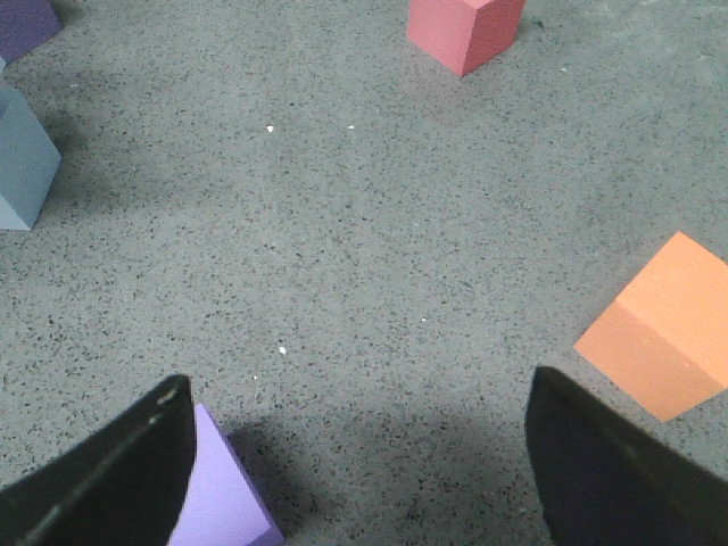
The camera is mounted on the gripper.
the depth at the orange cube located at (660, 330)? ~26.4 cm
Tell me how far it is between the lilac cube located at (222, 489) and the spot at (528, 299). ~20.5 cm
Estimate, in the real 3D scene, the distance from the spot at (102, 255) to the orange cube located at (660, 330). ~31.0 cm
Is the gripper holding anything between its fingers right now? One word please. No
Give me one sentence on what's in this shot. Several coloured blocks are scattered on a speckled grey surface, with two dark gripper fingers reaching in from the bottom.
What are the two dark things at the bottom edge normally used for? Gripping and picking up objects
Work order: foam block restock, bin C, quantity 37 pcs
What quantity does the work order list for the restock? 37 pcs
